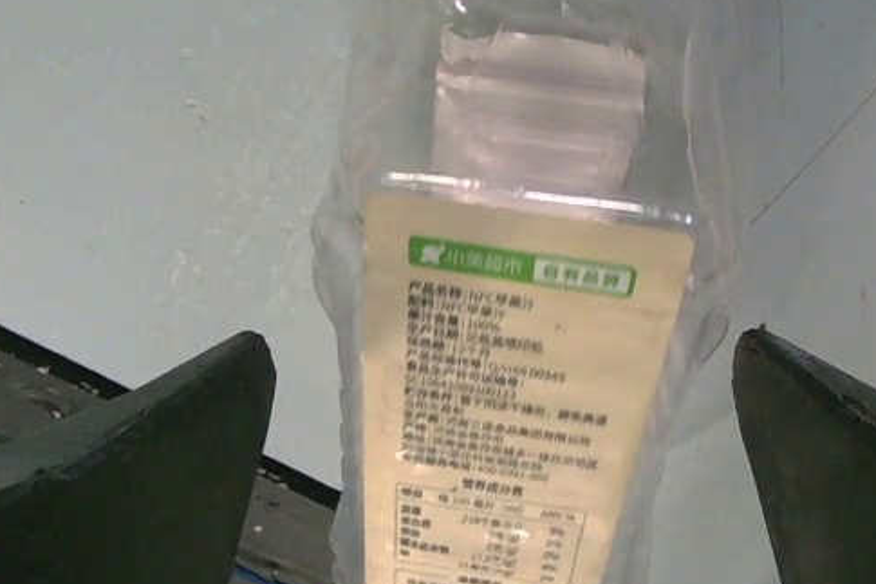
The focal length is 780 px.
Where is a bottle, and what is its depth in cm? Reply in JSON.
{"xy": [526, 230], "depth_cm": 12.2}
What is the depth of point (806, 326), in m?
0.224
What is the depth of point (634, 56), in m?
0.123
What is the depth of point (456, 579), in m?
0.168
